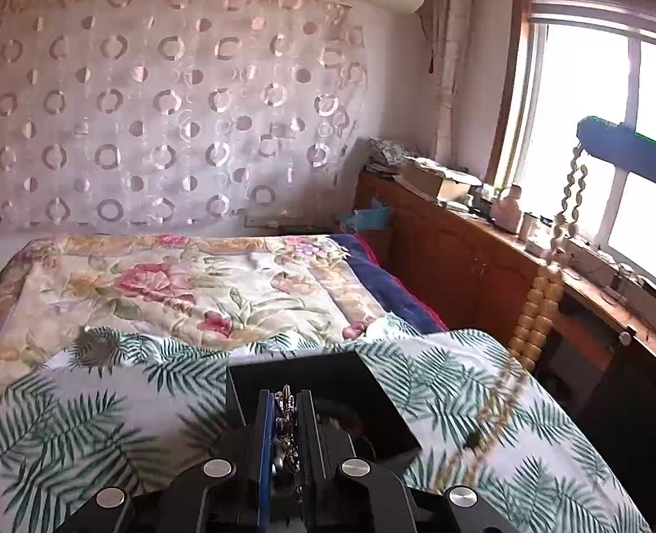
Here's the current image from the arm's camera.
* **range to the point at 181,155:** 1791 millimeters
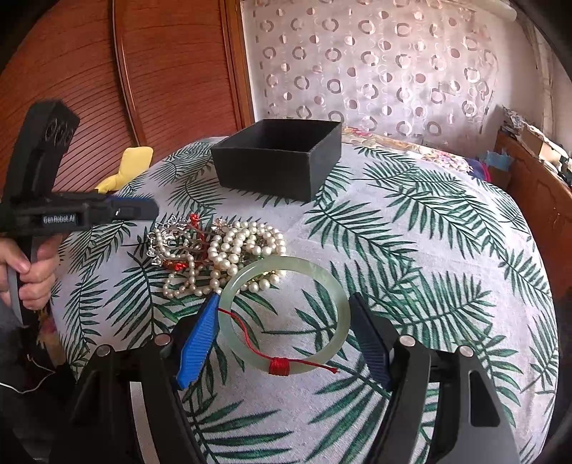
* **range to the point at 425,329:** 118 millimeters
